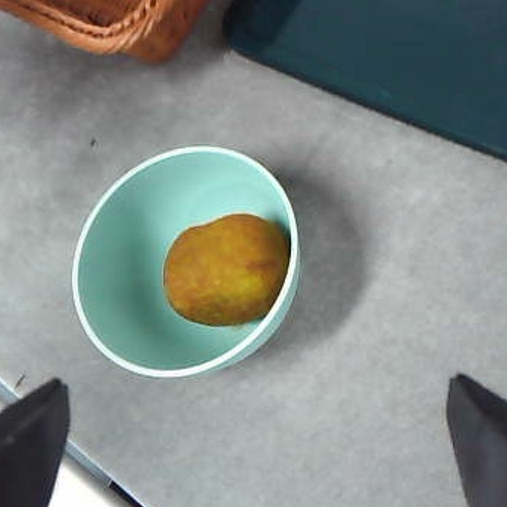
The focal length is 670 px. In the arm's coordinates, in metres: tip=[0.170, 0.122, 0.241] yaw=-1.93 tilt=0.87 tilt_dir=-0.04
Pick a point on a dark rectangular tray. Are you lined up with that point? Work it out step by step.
Dark rectangular tray: pixel (488, 14)
Going straight down, the gripper lands at: (423, 497)
Error right in the picture ≈ 0.062 m
Error up in the picture ≈ 0.253 m
Picture right, in the arm's axes = (cos(yaw), sin(yaw)) = (cos(-1.93), sin(-1.93)) = (-0.352, -0.936)
Picture up, in the arm's axes = (-sin(yaw), cos(yaw)) = (0.936, -0.352)
Move = error right × picture right + error up × picture up = 0.062 × (-0.352, -0.936) + 0.253 × (0.936, -0.352) = (0.215, -0.147) m
New position = tip + move = (0.170, 0.122) + (0.215, -0.147) = (0.385, -0.025) m
Distance to move = √(0.215² + (-0.147)²) = 0.260 m
Lined up (within 0.02 m)? 0.260 ≥ 0.02, so no
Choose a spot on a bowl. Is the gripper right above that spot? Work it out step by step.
Bowl: pixel (122, 285)
Going straight down, the gripper lands at: (423, 497)
Error right in the picture ≈ -0.149 m
Error up in the picture ≈ 0.109 m
Picture right, in the arm's axes = (cos(yaw), sin(yaw)) = (cos(-1.93), sin(-1.93)) = (-0.352, -0.936)
Picture up, in the arm's axes = (-sin(yaw), cos(yaw)) = (0.936, -0.352)
Move = error right × picture right + error up × picture up = -0.149 × (-0.352, -0.936) + 0.109 × (0.936, -0.352) = (0.154, 0.101) m
New position = tip + move = (0.170, 0.122) + (0.154, 0.101) = (0.324, 0.223) m
Distance to move = √(0.154² + 0.101²) = 0.184 m
Lined up (within 0.02 m)? 0.184 ≥ 0.02, so no
